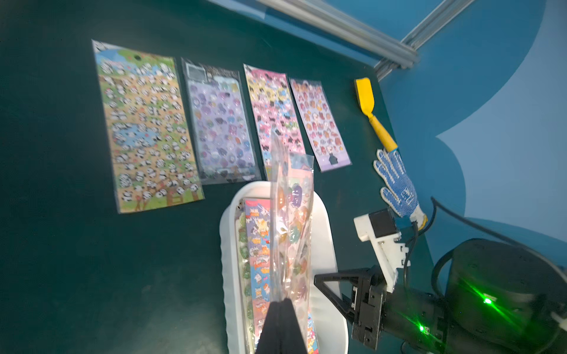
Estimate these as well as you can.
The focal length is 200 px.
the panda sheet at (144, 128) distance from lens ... 26.7 centimetres
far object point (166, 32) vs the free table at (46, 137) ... point (166, 32)
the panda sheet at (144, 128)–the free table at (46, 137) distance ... 9.2 centimetres
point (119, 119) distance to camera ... 25.6 centimetres
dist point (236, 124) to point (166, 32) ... 17.0 centimetres
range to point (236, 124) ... 33.7 centimetres
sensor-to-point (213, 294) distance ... 26.2 centimetres
